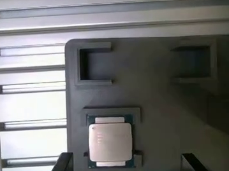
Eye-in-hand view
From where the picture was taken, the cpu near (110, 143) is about 0.24 m away.
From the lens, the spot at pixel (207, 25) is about 0.26 m away.
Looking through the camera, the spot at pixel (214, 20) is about 0.26 m away.
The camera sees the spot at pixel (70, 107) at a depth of 0.26 m.
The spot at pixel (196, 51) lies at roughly 0.25 m from the camera.
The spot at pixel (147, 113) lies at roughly 0.26 m from the camera.
